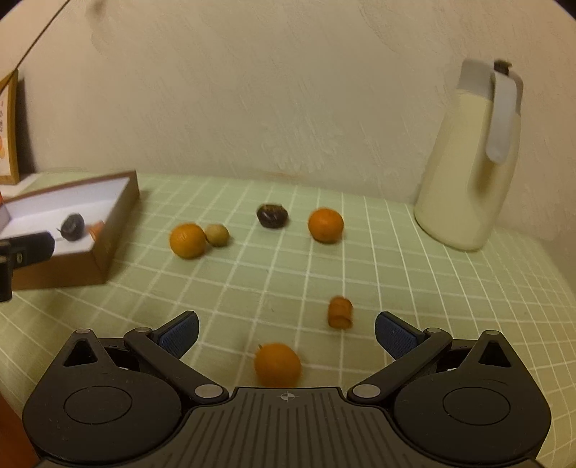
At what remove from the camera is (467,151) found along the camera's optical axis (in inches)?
10.58

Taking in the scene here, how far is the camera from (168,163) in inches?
19.12

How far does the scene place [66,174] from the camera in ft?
1.548

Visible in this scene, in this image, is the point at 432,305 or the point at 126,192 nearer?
the point at 432,305

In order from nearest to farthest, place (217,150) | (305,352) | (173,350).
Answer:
(173,350)
(305,352)
(217,150)

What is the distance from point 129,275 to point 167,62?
381 millimetres

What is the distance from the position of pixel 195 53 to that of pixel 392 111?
1.135ft

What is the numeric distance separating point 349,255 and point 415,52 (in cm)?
34.1

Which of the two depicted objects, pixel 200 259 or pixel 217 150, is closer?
pixel 200 259

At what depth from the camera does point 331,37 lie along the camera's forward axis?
0.318 metres

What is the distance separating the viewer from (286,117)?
1.347 ft

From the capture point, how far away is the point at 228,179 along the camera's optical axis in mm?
451

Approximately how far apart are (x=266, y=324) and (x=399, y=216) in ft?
0.935

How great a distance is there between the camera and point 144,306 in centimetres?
22.8

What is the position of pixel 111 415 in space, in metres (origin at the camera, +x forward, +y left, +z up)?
(0.041, 0.038, -0.036)

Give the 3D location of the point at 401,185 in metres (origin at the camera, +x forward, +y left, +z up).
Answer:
(0.443, -0.204, 0.114)

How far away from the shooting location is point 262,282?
10.61 inches

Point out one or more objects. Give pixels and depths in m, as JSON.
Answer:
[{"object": "green checked tablecloth", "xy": [414, 288], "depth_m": 0.274}]
